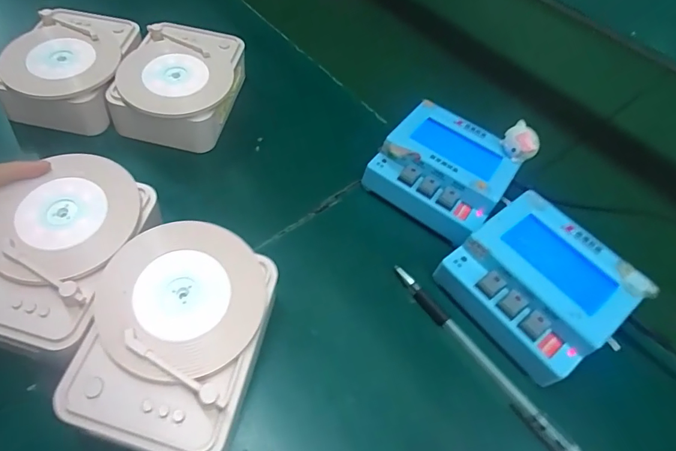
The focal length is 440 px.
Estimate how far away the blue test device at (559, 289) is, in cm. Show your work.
Endpoints: (485, 222), (605, 344)
Real size ≈ 12.5 cm
Apparent size = √((605 - 485)² + (344 - 222)²) = 171 px
Depth = focal length · real size / apparent size = 440 · 12.5 / 171 = 32.2 cm
